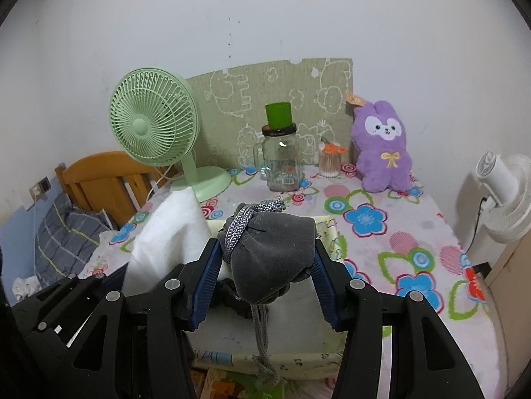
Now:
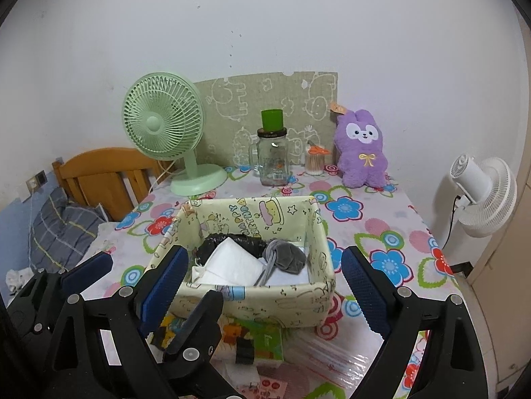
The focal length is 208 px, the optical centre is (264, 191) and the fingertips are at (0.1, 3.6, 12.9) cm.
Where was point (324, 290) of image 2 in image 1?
[339, 363]
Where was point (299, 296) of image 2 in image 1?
[310, 368]
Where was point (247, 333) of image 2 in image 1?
[242, 392]
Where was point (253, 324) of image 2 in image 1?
[250, 381]
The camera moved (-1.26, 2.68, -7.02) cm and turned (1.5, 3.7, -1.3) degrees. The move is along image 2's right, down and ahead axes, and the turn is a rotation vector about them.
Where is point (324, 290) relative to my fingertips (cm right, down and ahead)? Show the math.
Match in image 1: (339, 363)
Lens distortion: too large to triangulate
Estimated depth ~ 16.3 cm
Right of the camera ~ 5.3 cm
Down from the camera ~ 8.7 cm
From the fingertips = (right, down, depth) - fingertips = (5.3, 8.7, 16.3) - (0.1, 3.6, 12.9) = (5.2, 5.1, 3.4) cm
Is that point where the fingertips would close? no
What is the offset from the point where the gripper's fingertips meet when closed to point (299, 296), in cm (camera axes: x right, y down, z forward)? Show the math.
Match in image 1: (310, 368)
Lens distortion: too large to triangulate
Estimated depth ~ 16.5 cm
Right of the camera ~ 3.1 cm
Down from the camera ~ 9.2 cm
From the fingertips = (right, down, depth) - fingertips = (3.1, 9.2, 16.5) - (0.1, 3.6, 12.9) = (3.0, 5.6, 3.6) cm
Is that point where the fingertips would close? no
